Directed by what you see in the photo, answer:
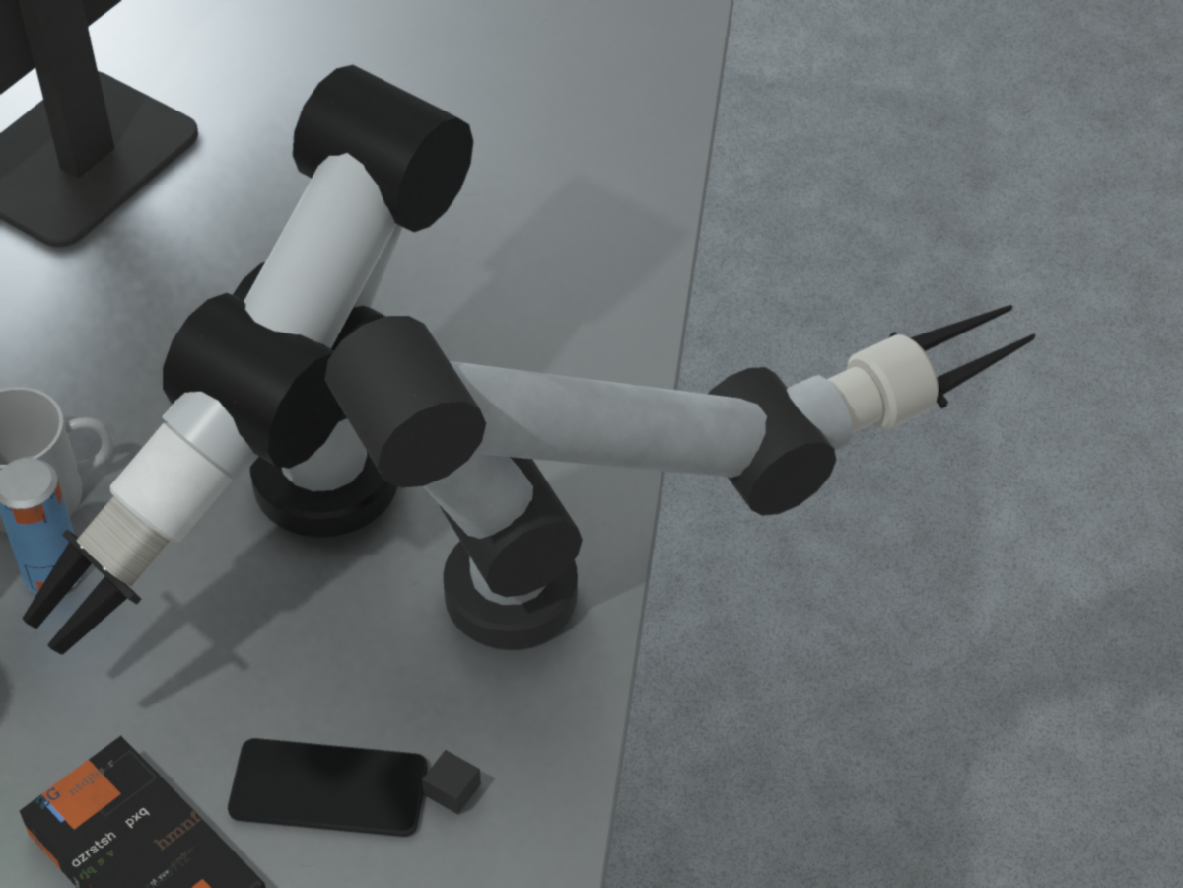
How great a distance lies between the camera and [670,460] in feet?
5.783

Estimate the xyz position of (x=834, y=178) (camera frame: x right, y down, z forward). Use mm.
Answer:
(382, -418, 3358)

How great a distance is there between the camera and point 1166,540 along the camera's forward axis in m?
2.918

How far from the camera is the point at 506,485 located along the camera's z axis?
1.702m

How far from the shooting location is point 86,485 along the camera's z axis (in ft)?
6.380

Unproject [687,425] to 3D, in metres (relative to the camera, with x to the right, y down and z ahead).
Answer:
(0.079, -0.015, 1.758)

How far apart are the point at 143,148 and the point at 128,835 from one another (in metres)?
0.820

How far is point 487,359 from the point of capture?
2.046 meters

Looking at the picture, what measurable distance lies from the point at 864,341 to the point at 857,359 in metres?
1.256

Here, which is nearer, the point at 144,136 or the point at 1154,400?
the point at 144,136

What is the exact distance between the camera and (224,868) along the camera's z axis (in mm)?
1657

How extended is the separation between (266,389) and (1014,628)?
4.812 ft

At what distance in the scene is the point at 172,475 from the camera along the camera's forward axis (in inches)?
64.99

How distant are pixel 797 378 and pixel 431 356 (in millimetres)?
1564

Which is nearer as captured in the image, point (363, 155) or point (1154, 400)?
point (363, 155)

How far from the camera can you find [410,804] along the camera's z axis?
5.683 ft

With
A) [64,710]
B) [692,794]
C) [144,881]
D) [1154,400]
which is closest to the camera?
[144,881]
